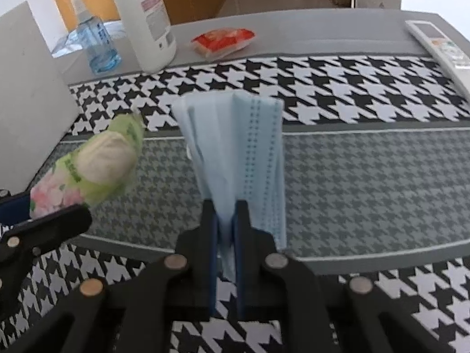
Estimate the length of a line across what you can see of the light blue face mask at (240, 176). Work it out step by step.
Actual size: about 3.8 cm
Opposite edges: (199, 190), (283, 163)
Size in pixels = sqrt((283 - 199)^2 + (190 - 163)^2) = 88 px
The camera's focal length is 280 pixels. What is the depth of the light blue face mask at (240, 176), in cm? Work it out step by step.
Depth = focal length * actual size / size in pixels = 280 * 3.8 / 88 = 12.1 cm
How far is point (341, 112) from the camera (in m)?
0.223
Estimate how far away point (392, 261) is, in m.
0.127
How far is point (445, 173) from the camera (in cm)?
15.4
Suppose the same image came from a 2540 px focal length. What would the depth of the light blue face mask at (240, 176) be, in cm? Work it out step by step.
Depth = focal length * actual size / size in pixels = 2540 * 3.8 / 88 = 109.7 cm
